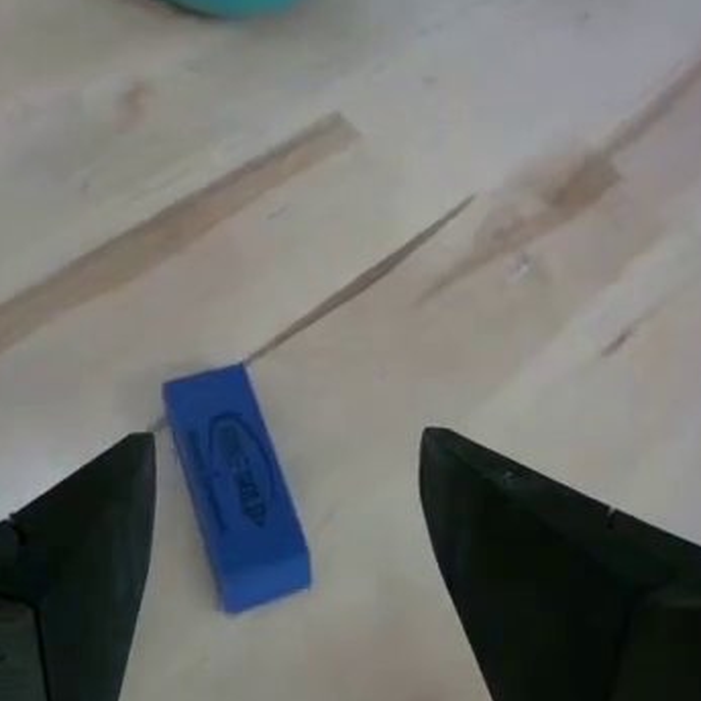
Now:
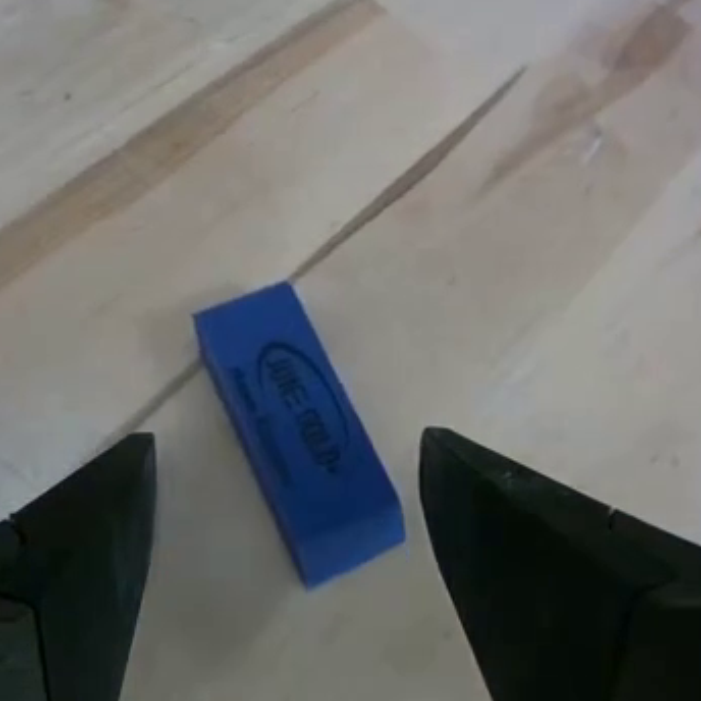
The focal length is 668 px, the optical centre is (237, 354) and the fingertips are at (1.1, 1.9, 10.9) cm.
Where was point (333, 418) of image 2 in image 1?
[264, 480]
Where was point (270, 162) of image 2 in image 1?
[244, 259]
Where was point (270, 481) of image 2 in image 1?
[208, 527]
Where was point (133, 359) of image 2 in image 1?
[107, 414]
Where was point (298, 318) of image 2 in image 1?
[247, 396]
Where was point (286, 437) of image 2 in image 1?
[225, 491]
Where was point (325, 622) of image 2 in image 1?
[244, 647]
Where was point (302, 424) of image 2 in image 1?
[239, 483]
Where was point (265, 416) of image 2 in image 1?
[211, 473]
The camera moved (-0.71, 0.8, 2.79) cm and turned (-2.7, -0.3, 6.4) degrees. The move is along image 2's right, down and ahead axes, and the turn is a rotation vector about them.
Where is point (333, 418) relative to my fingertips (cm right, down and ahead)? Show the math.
In image 1: (264, 480)
Lens distortion: small
With the camera's turn undone = (264, 480) rotated by (2.7, 0.3, -6.4) degrees = (279, 444)
Disparity in x = 279 - 333 = -54 px
Pixels from centre = 279 - 237 = 42 px
Depth = (focal length * move right - pixels from centre * move ahead) / disparity = (668 * (-0.71) - 42 * 2.79) / (-54) = (-474.28 - 117.18) / (-54) = -591.46 / (-54) = 11.0 cm
Right of the camera = (x - centre x) * depth / focal length = (333 - 237) * 11.0 / 668 = 1.6 cm
Down from the camera = (y - centre y) * depth / focal length = (418 - 354) * 11.0 / 668 = 1.1 cm
Offset = (right, down, depth) - fingertips = (1.6, 1.1, 11.0) - (1.1, 1.9, 10.9) = (0.5, -0.8, 0.1) cm
Is that point where the fingertips would close? yes
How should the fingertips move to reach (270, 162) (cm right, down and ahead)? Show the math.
In image 1: (244, 259)
Lens distortion: small
With the camera's turn undone = (244, 259) rotated by (2.7, 0.3, -6.4) degrees = (235, 226)
Disparity in y = 226 - 162 = 64 px
Pixels from centre = 226 - 354 = -128 px
Depth = (focal length * move down - pixels from centre * move ahead) / disparity = (668 * 0.8 - (-128) * 2.79) / 64 = (534.4 - (-357.12)) / 64 = 891.52 / 64 = 13.9 cm
Right of the camera = (x - centre x) * depth / focal length = (270 - 237) * 13.9 / 668 = 0.7 cm
Down from the camera = (y - centre y) * depth / focal length = (162 - 354) * 13.9 / 668 = -4.0 cm
Offset = (right, down, depth) - fingertips = (0.7, -4.0, 13.9) - (1.1, 1.9, 10.9) = (-0.4, -5.9, 3.0) cm
Is that point where the fingertips would close? no
